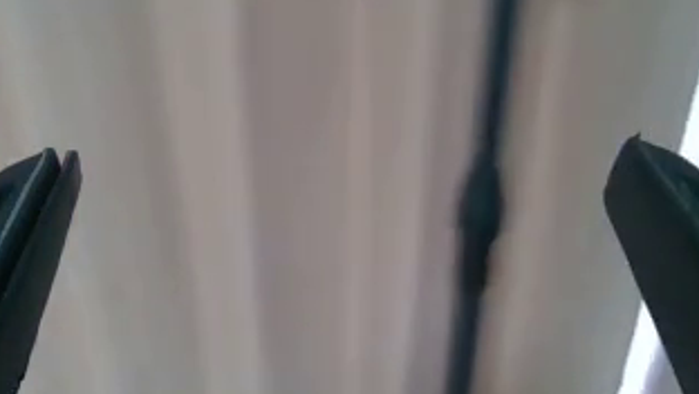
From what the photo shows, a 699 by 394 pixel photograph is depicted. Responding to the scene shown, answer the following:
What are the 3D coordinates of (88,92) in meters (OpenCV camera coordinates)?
(-0.283, -0.112, 0.768)

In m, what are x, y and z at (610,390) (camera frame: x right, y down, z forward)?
(0.265, 0.200, 0.778)

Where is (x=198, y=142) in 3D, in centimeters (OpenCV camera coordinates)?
(-16.2, -5.8, 76.2)

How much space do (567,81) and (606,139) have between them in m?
0.06

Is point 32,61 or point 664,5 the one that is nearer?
point 664,5

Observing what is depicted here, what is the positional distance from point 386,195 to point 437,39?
0.18 metres

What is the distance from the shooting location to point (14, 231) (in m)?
0.11

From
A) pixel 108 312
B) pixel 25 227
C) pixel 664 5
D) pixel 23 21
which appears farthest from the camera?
pixel 108 312

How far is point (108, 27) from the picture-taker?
2.387ft

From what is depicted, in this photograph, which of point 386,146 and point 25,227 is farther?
point 386,146

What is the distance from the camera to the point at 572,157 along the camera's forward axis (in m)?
0.69

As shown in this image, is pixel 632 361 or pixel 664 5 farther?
pixel 632 361

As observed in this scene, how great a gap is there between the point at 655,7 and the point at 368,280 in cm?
39.9

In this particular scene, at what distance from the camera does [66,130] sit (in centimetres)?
79.7

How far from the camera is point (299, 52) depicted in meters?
0.68

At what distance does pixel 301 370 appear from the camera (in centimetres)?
91.4

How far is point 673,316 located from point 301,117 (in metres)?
0.60

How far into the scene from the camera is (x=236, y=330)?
890mm

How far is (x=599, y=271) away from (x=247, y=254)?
0.36 m

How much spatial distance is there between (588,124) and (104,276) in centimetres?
60.6

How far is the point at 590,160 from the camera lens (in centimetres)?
67.4

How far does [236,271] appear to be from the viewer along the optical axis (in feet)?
2.72

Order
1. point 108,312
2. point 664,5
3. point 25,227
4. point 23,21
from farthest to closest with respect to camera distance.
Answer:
point 108,312 → point 23,21 → point 664,5 → point 25,227
